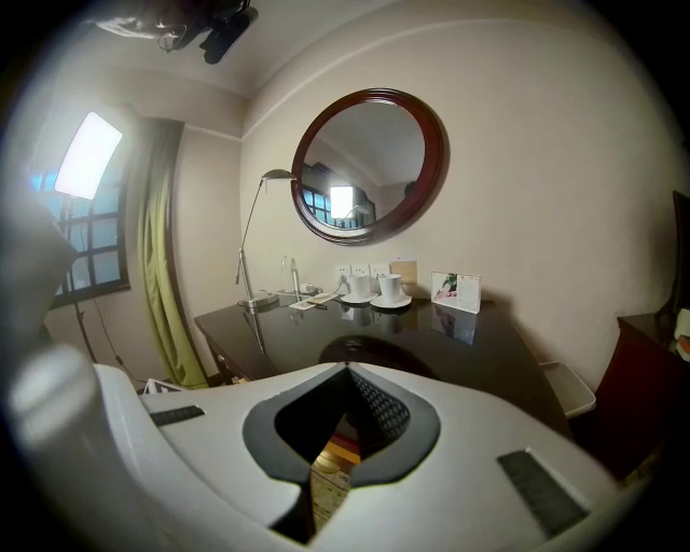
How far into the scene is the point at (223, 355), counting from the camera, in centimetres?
The depth is 34.9cm.
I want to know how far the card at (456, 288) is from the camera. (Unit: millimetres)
Close to 453mm.
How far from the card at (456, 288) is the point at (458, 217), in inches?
10.1in
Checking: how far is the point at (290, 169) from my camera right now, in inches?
34.2in from the camera.
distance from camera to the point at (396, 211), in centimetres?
I'd say 59.1cm.
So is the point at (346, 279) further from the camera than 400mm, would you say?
yes
